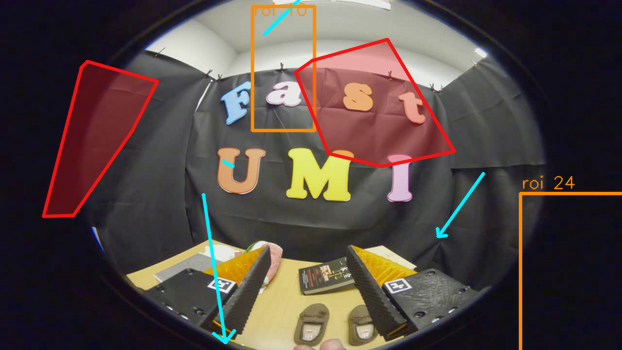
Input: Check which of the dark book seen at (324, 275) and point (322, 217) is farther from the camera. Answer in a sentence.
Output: Depth comparison of the dark book seen at (324, 275) and point (322, 217): the farther is point (322, 217).
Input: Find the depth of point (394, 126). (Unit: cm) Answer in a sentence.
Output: The range from the camera to point (394, 126) is 81.1 cm.
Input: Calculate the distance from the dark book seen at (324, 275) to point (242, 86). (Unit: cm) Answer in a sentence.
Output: distance from the dark book seen at (324, 275) to point (242, 86) is roughly 140.4 cm
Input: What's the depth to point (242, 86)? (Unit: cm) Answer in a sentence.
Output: The scene depth at point (242, 86) is 88.2 cm.
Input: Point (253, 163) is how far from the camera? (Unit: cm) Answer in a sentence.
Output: In this image, the depth of point (253, 163) is roughly 86.1 cm.
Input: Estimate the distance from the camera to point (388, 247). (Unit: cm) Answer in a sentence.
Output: Point (388, 247) lies at roughly 78.9 cm from the camera.
